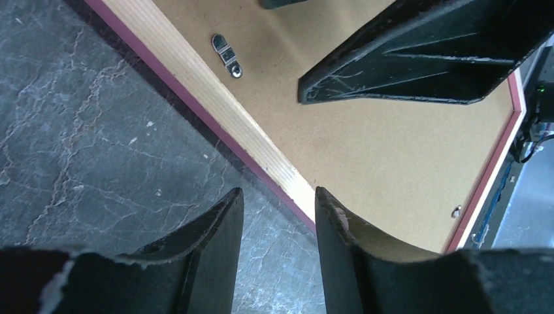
Quick one: fingertip distance to the brown backing board located at (397, 154)? Report lengths in mm. Number only.
Answer:
140
how far forward along the gripper's pointing direction is the small metal clip located at (220, 45) relative to the finger tips
Report lengths in mm. Number only.
Answer:
51
What direction, left or right, puts the gripper in line with the small metal clip located at (220, 45)?
Answer:
left
